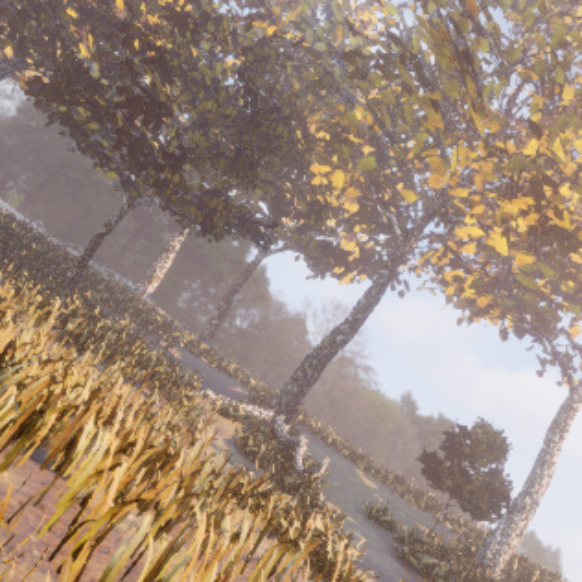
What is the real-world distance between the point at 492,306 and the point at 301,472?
2022 cm

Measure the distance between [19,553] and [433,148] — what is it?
2788cm

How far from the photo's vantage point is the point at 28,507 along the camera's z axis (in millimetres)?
7072

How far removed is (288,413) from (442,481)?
374 inches

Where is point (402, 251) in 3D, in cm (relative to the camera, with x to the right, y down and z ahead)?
(699, -256, 3580)

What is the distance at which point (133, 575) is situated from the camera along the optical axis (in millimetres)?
7329

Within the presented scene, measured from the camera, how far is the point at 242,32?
106 feet

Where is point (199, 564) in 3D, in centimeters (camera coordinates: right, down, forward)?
(-137, 423, 969)

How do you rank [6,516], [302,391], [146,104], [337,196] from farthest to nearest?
[337,196], [302,391], [146,104], [6,516]

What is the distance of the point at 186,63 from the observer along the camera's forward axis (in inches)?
1406

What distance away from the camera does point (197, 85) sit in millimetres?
33892

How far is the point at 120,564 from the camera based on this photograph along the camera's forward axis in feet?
20.8

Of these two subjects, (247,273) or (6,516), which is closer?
(6,516)

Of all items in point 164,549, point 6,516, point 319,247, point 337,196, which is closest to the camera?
point 6,516

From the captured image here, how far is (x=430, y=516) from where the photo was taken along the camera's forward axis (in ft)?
119

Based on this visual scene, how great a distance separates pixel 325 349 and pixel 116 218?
13727 millimetres

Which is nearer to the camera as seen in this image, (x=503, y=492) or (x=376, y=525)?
(x=376, y=525)

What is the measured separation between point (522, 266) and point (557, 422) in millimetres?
8394

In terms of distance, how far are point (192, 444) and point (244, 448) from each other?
5.39 metres

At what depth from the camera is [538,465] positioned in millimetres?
29889

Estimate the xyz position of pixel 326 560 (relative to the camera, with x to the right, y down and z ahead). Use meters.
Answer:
(0.95, 6.51, 14.89)

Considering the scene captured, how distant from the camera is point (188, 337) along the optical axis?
4551cm

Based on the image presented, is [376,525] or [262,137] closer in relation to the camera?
[376,525]
